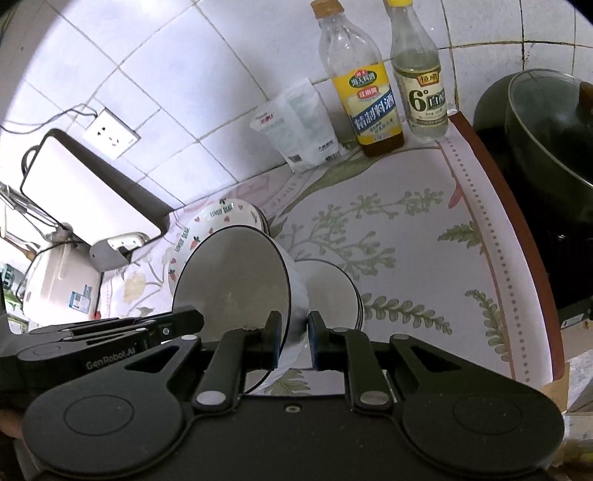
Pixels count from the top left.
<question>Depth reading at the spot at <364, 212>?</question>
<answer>Roughly 37.5 cm</answer>
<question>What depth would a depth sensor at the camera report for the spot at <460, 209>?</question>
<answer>Roughly 30.9 cm</answer>
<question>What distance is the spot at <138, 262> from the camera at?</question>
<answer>Roughly 59.2 cm</answer>
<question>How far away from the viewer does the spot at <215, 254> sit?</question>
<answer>Roughly 17.9 cm</answer>
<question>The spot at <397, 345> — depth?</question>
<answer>Roughly 8.2 cm</answer>
